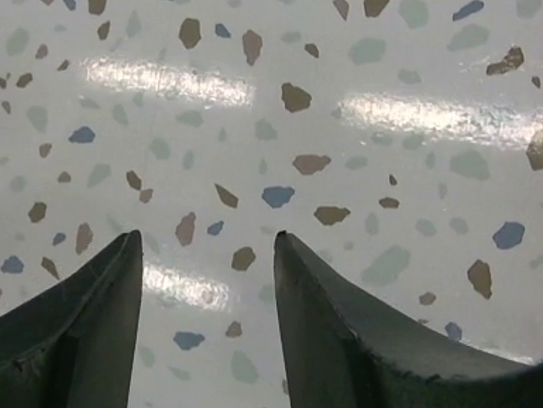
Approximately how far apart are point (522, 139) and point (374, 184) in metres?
0.076

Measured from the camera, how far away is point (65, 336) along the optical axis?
0.254ft

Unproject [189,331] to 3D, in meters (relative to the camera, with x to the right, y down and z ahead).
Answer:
(-0.050, 0.077, 0.335)

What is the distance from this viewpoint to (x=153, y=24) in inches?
13.28

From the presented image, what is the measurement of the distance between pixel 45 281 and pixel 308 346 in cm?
30.2

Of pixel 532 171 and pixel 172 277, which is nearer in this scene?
pixel 532 171

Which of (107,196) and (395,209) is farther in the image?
(107,196)

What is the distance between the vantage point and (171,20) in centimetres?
33.4

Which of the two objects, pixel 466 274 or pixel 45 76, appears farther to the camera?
pixel 45 76

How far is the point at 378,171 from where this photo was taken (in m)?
0.309

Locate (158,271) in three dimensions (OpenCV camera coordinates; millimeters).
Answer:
(-70, 42, 339)

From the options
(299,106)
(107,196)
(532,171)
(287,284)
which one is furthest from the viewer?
(107,196)

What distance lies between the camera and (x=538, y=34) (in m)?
0.289

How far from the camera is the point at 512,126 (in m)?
0.293

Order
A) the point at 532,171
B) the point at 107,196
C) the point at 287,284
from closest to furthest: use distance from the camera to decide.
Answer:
the point at 287,284
the point at 532,171
the point at 107,196

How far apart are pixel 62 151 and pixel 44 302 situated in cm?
28.3

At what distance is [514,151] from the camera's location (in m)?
0.293

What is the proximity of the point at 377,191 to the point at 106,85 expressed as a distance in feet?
0.591

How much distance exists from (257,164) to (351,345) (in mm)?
250

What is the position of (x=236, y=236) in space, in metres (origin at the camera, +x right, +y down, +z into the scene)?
(-0.021, 0.019, 0.327)

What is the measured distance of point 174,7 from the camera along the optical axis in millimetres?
334

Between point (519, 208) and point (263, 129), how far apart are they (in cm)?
14.0

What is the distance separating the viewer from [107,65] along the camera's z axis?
345 mm
